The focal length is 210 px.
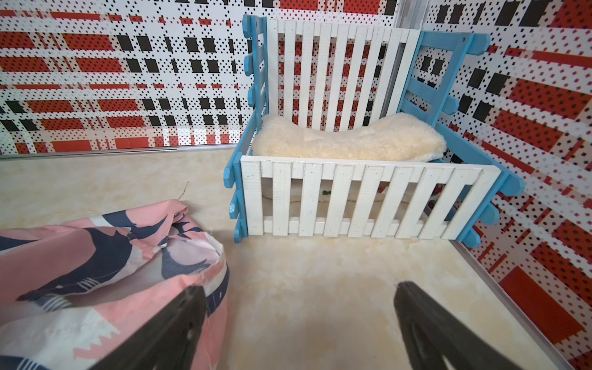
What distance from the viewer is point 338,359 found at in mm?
176

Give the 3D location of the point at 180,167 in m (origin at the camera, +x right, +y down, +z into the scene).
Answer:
(-0.225, -0.028, 0.402)

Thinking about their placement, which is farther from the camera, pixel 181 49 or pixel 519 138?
pixel 181 49

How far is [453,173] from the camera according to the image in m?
0.23

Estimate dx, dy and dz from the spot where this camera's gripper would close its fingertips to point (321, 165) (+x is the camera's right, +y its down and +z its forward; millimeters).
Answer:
(25, -68, 124)

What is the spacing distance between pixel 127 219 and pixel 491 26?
519 mm

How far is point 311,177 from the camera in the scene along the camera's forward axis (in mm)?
226

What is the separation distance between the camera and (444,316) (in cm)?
7.2

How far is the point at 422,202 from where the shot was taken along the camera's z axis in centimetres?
25.0

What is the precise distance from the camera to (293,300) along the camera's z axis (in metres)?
0.21

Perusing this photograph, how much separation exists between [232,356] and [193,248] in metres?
0.11

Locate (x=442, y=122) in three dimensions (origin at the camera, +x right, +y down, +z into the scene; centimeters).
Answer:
(24.1, -9.3, 34.3)

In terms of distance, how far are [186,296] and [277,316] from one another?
0.14 m

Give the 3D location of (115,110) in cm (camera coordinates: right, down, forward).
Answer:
(-37.0, -13.8, 42.0)

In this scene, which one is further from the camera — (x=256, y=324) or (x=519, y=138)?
(x=519, y=138)

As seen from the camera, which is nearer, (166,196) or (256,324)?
(256,324)

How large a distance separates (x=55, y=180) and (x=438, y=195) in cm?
59.8

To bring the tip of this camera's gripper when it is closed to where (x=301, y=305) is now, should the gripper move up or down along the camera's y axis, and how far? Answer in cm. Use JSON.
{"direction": "down", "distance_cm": 6.4}

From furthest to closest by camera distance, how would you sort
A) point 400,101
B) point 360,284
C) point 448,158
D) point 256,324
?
point 400,101, point 448,158, point 360,284, point 256,324

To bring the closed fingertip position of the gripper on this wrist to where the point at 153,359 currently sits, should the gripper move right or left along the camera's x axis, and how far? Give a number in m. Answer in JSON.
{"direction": "left", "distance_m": 0.046}

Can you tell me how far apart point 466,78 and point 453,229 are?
20.9cm

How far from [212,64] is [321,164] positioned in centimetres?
33.4

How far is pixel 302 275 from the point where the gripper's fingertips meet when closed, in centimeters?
14.7

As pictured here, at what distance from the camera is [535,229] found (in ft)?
0.74

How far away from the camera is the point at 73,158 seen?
1.349 feet

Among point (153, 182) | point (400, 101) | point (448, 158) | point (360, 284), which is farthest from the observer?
point (400, 101)

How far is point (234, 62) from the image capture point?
410 mm
